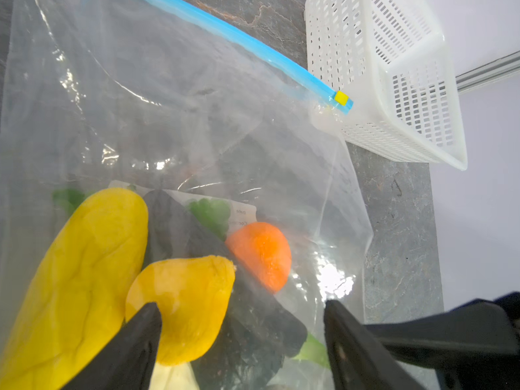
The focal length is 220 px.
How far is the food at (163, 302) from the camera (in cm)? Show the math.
Physical span ≈ 4.8 cm
Edge pixels: (127, 293), (223, 318)
Span in pixels = √((223 - 127)² + (318 - 293)²) = 99 px
Depth = focal length × physical span / span in pixels = 220 × 4.8 / 99 = 10.7 cm
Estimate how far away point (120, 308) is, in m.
0.11
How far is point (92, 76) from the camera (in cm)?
16.7
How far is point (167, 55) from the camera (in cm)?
20.4
